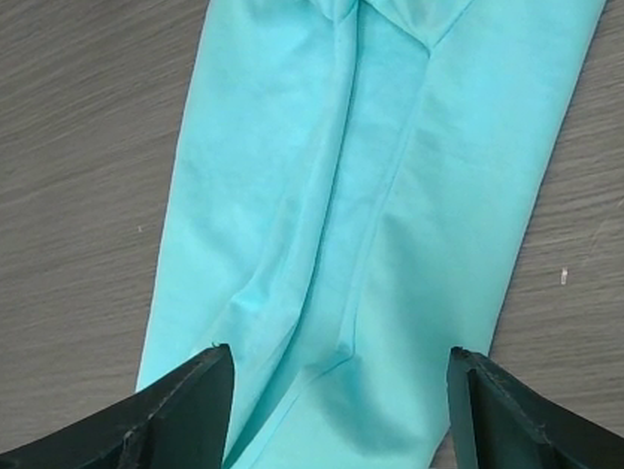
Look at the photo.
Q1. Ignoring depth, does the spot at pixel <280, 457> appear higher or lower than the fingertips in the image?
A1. lower

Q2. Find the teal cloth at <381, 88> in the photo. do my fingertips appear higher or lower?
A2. lower

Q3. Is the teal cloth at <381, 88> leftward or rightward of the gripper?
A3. right

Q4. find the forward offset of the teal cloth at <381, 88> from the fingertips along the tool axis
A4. 0.22 meters

